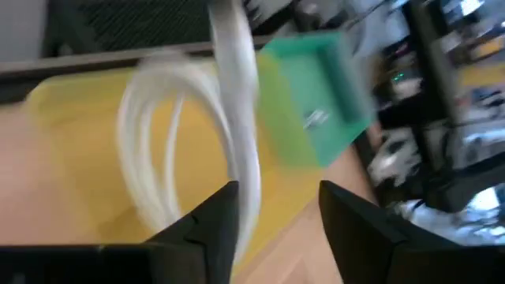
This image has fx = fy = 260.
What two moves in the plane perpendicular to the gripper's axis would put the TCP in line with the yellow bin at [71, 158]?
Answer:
left by 15.8 centimeters, down by 2.4 centimeters
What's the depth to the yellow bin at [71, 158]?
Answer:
20.3 centimeters
